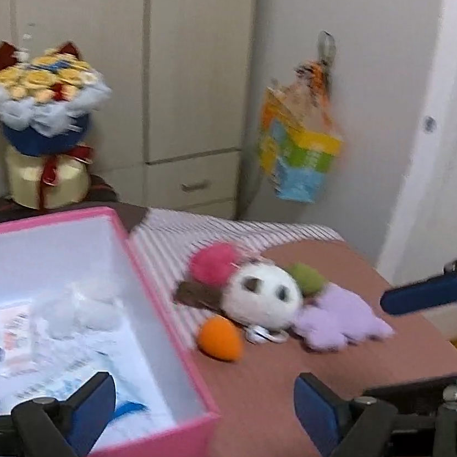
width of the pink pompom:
51 millimeters
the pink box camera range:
432 millimeters
